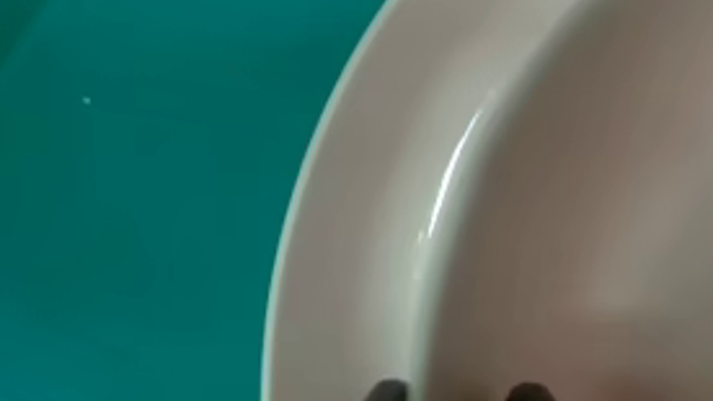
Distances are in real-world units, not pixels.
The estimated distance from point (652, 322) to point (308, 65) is seven centimetres.
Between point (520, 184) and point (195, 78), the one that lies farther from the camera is point (195, 78).
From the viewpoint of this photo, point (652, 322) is eleven centimetres away.
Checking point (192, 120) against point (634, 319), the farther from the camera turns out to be point (192, 120).
